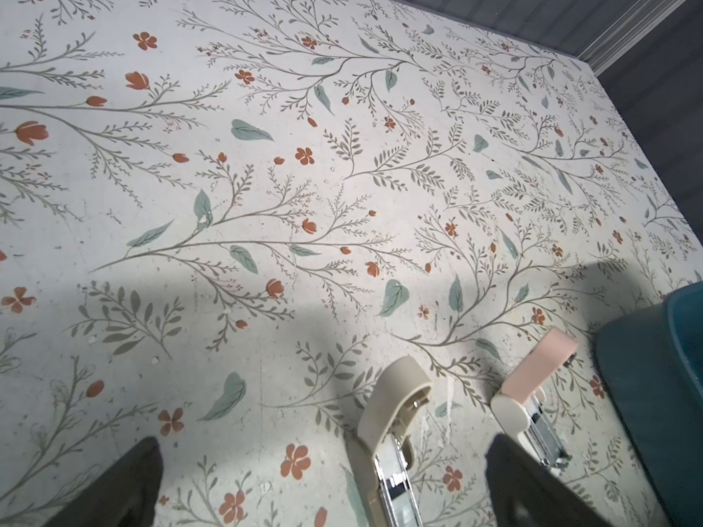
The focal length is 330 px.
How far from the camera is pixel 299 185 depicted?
24.9cm

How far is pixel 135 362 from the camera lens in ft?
0.526

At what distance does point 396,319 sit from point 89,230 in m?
0.200

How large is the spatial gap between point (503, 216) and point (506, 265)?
0.179 feet

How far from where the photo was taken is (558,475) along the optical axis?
253mm

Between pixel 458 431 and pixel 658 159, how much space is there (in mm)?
655

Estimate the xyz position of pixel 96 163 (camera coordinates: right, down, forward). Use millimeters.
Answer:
(-156, -57, 188)

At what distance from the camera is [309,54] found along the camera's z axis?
313 millimetres

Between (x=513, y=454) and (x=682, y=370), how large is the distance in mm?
257

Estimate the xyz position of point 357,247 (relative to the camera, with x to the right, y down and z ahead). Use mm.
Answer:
(3, -11, 251)

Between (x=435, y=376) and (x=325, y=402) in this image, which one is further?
(x=435, y=376)

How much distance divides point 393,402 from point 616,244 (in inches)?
16.18

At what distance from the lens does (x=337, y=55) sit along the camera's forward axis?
13.01 inches

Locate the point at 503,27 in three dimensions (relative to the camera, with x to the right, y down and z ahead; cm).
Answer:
(24.6, -36.4, 56.9)

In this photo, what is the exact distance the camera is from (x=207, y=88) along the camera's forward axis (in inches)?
9.67

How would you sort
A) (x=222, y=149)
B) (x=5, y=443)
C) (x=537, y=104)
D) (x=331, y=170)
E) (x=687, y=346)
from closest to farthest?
(x=5, y=443) → (x=222, y=149) → (x=331, y=170) → (x=687, y=346) → (x=537, y=104)

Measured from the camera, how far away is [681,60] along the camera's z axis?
0.588 metres

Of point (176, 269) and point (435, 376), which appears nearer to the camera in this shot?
point (176, 269)

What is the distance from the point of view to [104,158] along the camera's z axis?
19.1 cm

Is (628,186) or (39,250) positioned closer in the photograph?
(39,250)

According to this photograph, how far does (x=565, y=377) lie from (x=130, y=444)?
12.64 inches

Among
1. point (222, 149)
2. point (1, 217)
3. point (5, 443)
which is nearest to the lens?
point (5, 443)

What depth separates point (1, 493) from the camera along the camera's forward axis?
12.3cm
